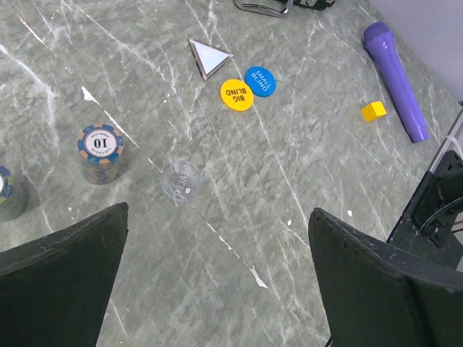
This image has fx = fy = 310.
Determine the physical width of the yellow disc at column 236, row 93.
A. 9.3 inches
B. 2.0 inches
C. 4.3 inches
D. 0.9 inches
B
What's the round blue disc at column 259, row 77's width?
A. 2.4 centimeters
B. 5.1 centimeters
B
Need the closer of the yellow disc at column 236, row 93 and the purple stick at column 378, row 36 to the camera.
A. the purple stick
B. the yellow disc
B
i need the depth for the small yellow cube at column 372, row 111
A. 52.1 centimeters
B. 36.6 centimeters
A
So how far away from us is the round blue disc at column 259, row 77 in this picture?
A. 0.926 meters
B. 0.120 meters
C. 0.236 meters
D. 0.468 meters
D
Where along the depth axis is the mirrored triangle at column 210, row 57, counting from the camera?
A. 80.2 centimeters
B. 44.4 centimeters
B
